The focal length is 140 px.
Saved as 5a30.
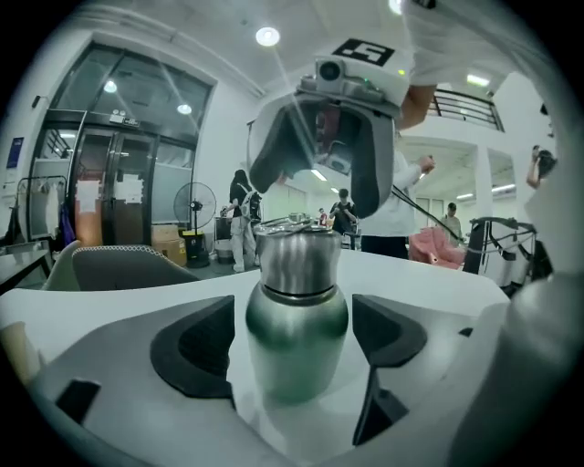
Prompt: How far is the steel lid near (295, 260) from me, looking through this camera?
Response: 0.06 m

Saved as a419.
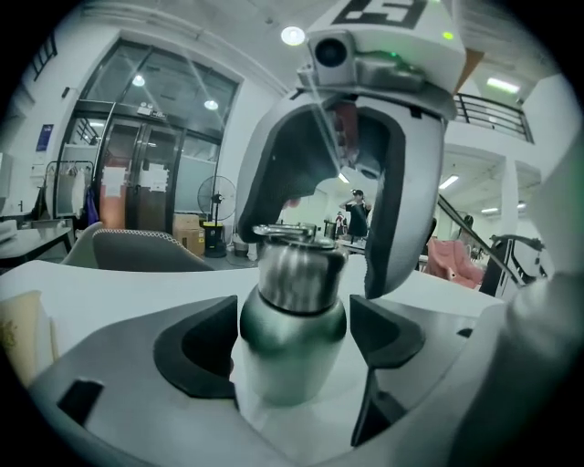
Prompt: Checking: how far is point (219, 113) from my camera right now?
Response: 2.44 m

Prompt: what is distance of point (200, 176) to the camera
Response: 2.59 m

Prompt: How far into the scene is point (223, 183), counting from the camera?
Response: 2.42 m

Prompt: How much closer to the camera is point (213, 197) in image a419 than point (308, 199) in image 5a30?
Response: 2.45 m

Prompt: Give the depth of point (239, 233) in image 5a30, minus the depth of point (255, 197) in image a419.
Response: 1.98 m

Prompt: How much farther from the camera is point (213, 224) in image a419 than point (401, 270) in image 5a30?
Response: 2.14 m

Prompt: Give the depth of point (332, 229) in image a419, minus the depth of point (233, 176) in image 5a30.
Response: 1.45 m

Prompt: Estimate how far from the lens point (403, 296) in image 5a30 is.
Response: 0.22 m

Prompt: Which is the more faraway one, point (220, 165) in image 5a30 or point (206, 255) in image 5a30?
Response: point (220, 165) in image 5a30

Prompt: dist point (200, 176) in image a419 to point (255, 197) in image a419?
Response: 3.46 m

